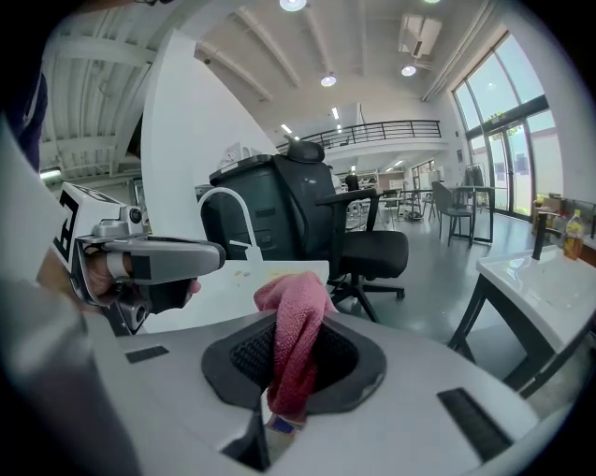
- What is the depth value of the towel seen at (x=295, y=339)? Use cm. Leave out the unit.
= 7.5
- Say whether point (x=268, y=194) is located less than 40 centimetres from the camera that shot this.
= no
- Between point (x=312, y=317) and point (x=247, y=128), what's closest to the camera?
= point (x=312, y=317)
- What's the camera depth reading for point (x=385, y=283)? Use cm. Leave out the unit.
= 98.1
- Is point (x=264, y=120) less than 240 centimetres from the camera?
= no
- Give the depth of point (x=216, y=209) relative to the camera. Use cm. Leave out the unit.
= 110.9
